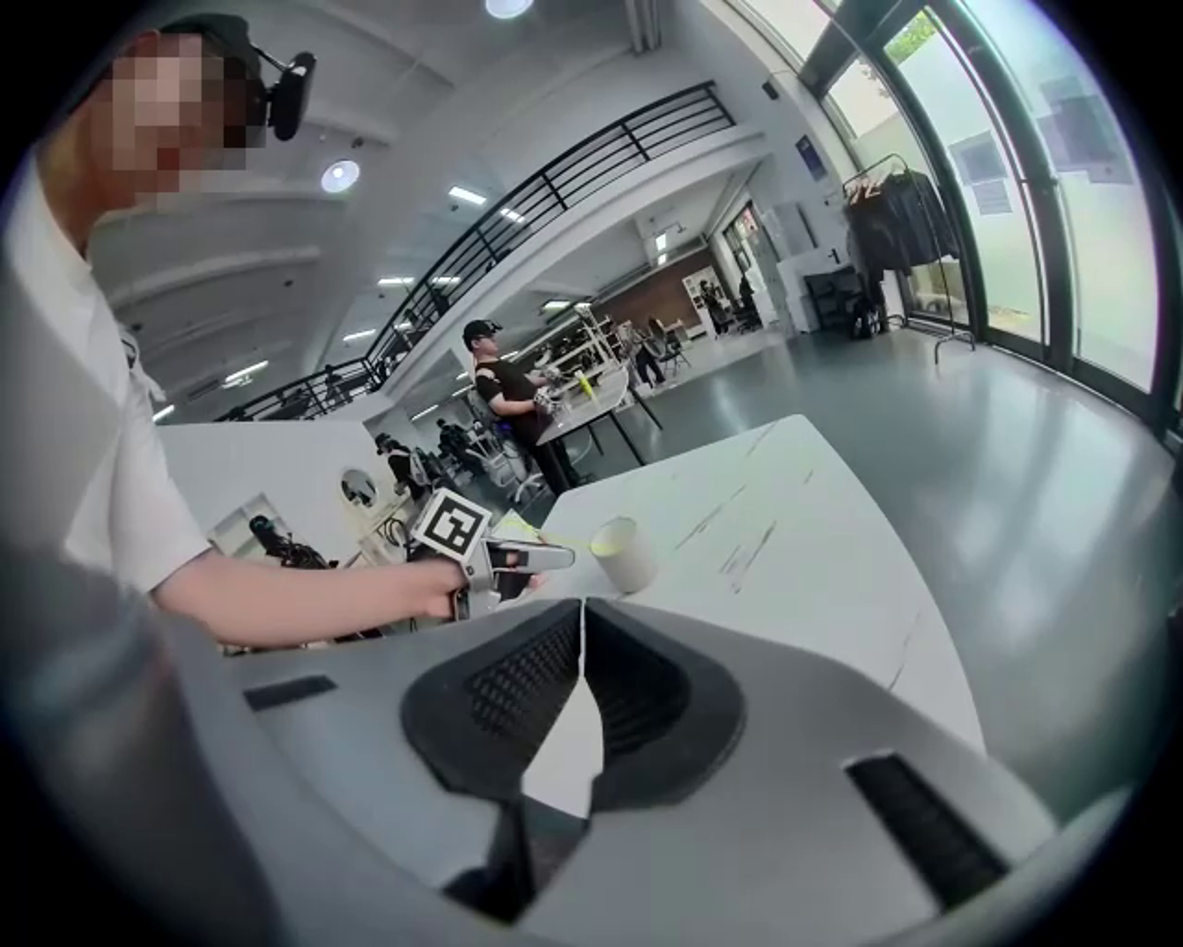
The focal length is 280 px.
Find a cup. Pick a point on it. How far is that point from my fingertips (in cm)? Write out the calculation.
Where the fingertips would meet: pixel (572, 596), depth ≈ 10.7 cm
Cup: pixel (618, 552), depth ≈ 38.7 cm
Forward = object depth − fingertip depth = 38.7 − 10.7 = 28.0 cm
Right of the fingertips ≈ 4.7 cm
Down from the fingertips ≈ 7.1 cm
Total distance = √(forward² + right² + down²) = √(28.0² + 4.7² + 7.1²) = 29.3 cm
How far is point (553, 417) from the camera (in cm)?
211.7
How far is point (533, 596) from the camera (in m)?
0.541
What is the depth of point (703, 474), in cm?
58.8
